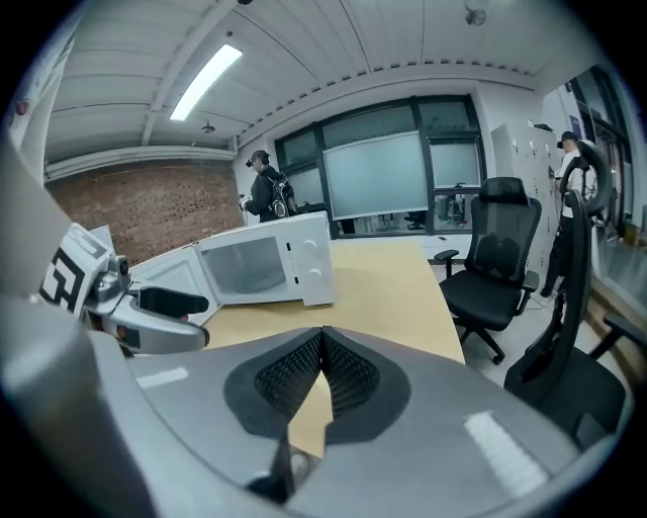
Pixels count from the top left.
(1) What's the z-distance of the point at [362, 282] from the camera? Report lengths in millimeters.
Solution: 520 millimeters, roughly.
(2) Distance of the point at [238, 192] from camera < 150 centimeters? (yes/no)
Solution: No.
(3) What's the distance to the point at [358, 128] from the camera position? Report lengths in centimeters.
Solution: Roughly 207.5 centimeters.
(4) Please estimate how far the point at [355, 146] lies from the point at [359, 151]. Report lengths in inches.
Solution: Around 4.5 inches.
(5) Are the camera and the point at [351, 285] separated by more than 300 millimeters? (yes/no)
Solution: Yes.
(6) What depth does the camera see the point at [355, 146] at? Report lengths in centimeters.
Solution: It's 217.0 centimeters away.
